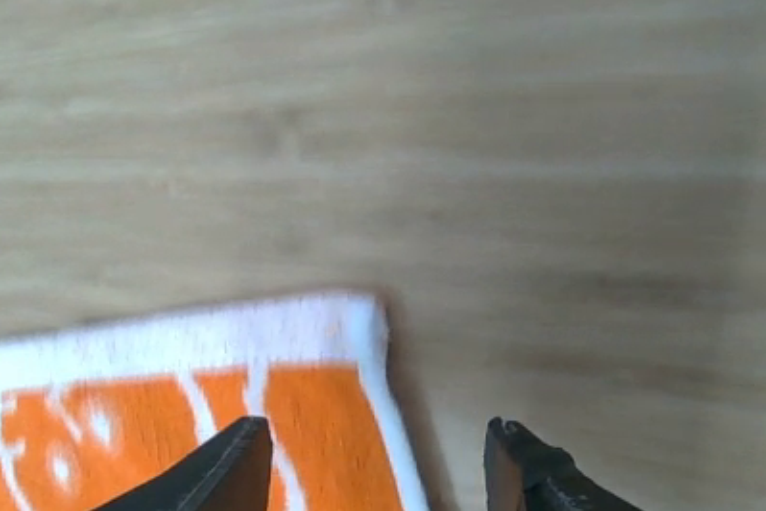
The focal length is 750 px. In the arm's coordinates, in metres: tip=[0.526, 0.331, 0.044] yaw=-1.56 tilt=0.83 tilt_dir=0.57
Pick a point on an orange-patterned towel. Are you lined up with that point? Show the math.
Orange-patterned towel: at (8, 438)
Spot straight below the gripper: (425, 417)
Error right in the picture: about -0.155 m
Error up in the picture: about -0.030 m
Picture right, in the arm's axes = (cos(yaw), sin(yaw)) = (cos(-1.56), sin(-1.56)) = (0.011, -1.000)
Picture up, in the arm's axes = (-sin(yaw), cos(yaw)) = (1.000, 0.011)
Move = error right * picture right + error up * picture up = -0.155 * (0.011, -1.000) + (-0.030) * (1.000, 0.011) = (-0.032, 0.155) m
Target = tip + move = (0.526, 0.331) + (-0.032, 0.155) = (0.494, 0.486) m
Length of the move = sqrt((-0.032)^2 + 0.155^2) = 0.158 m
Lined up (within 0.02 m)? 0.158 >= 0.02, so no
